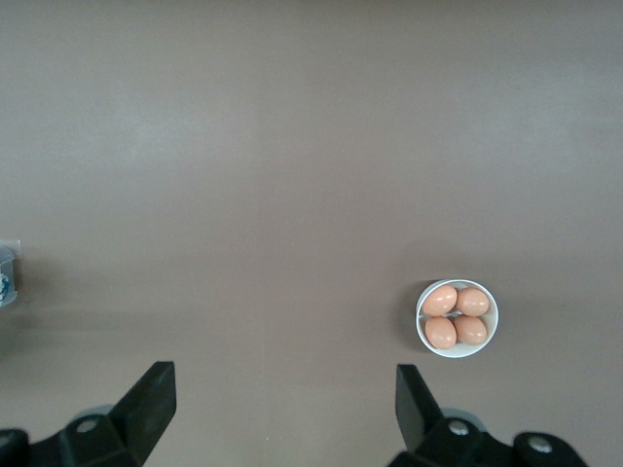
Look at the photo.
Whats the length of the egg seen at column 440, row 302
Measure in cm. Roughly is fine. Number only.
5
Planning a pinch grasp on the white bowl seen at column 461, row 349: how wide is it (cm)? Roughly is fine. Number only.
12
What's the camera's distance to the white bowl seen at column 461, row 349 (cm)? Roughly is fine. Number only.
55
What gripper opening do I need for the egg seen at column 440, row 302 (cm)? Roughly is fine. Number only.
4
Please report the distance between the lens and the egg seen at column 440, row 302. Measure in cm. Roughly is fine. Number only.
54
